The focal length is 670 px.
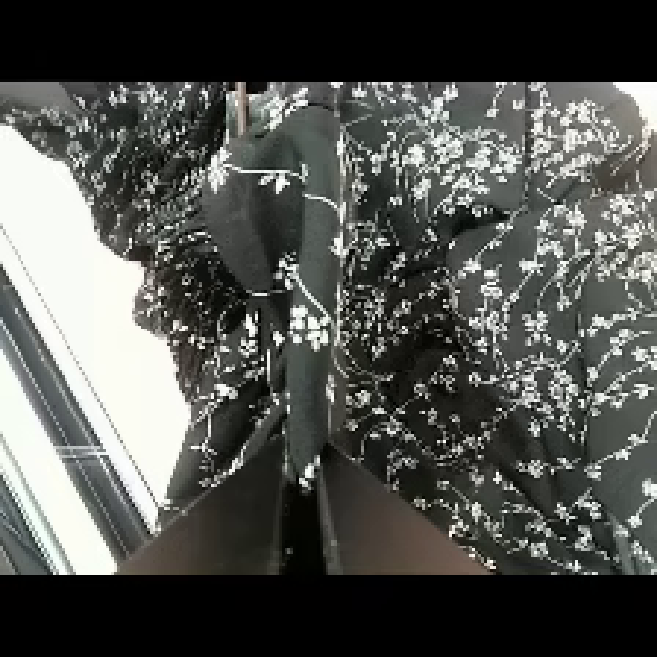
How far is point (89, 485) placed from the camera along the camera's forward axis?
0.484 meters

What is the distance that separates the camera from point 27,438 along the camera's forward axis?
484 millimetres

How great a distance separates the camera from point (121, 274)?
50.1 cm

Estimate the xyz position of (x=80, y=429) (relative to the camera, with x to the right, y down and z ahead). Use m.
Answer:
(-0.150, 0.047, 0.491)

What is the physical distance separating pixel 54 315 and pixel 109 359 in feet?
0.182

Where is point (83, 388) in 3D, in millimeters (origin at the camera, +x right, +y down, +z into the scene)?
(-148, 17, 492)

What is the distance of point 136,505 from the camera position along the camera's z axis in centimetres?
48.2

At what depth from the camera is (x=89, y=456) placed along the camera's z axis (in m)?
0.489

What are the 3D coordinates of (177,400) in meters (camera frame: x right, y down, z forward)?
(-0.079, 0.025, 0.486)

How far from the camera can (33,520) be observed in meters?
0.471

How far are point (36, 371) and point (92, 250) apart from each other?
0.323 feet

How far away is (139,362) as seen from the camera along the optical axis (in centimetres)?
49.2

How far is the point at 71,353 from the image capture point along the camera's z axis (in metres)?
0.494

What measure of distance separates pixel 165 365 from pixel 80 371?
6.3 centimetres

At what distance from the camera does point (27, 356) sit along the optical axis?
49.5cm
